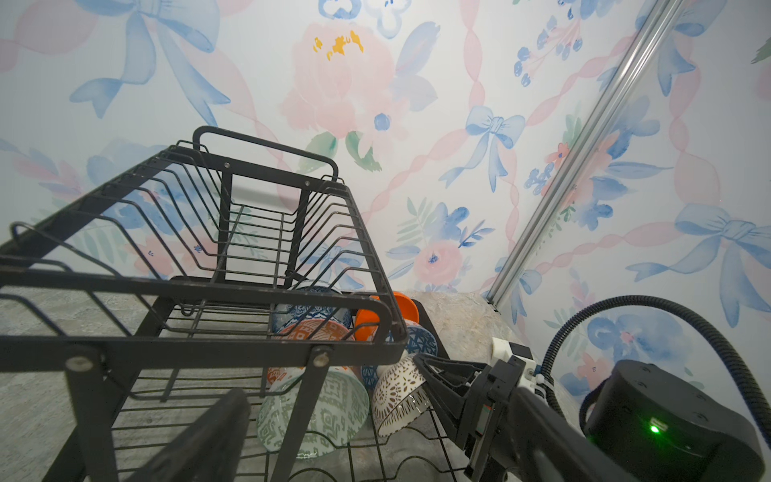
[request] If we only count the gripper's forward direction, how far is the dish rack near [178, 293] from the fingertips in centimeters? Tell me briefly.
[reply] Estimated 2.8 cm.
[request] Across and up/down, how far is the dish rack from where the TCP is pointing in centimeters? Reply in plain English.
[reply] 7.9 cm to the left and 2.4 cm up in the tool frame.
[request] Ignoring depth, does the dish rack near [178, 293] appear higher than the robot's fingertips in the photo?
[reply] Yes.
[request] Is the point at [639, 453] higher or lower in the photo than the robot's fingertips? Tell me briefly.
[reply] In the photo, the point at [639, 453] appears lower than the robot's fingertips.
